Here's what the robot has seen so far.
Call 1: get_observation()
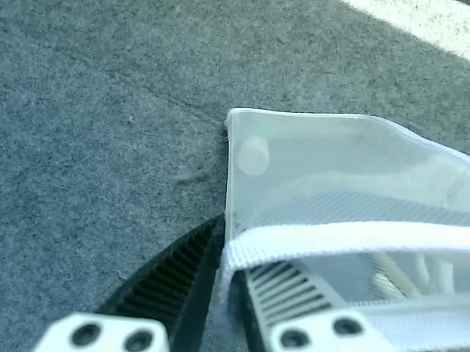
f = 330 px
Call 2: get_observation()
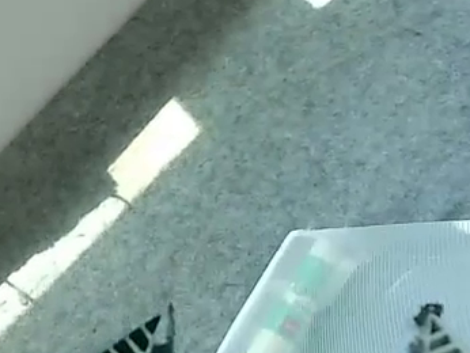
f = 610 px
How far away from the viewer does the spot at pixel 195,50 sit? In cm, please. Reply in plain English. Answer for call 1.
The depth is 30.3 cm.
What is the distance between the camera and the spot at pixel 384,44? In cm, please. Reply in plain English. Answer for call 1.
Approximately 30.2 cm.
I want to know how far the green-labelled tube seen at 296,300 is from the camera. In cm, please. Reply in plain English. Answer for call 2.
34.3 cm, roughly.
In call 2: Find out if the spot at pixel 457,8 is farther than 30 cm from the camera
yes
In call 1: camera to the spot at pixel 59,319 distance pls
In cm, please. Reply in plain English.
26.9 cm, roughly.
